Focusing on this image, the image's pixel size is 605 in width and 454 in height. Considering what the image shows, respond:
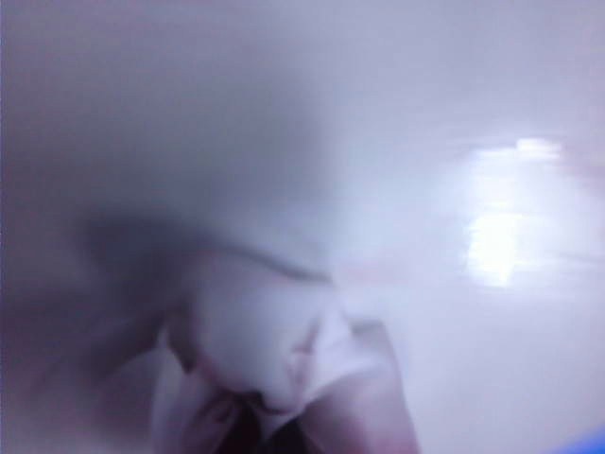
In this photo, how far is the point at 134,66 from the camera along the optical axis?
0.302 ft

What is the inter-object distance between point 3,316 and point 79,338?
1.8 cm

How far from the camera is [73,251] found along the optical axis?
0.10 m

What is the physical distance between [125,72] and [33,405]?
84 mm

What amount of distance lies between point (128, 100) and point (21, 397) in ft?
0.25

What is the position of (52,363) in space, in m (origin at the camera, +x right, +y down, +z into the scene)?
(-0.064, 0.034, 0.107)

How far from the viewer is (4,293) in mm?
100

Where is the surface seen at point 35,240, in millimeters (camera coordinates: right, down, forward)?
(-63, 3, 99)

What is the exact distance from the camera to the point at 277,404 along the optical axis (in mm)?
103

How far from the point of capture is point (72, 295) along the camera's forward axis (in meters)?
0.10

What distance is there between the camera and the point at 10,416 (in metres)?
0.11

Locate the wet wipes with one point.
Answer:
[274, 350]

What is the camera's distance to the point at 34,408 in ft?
0.35

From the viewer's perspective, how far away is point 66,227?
0.326 ft

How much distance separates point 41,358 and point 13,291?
0.02 meters
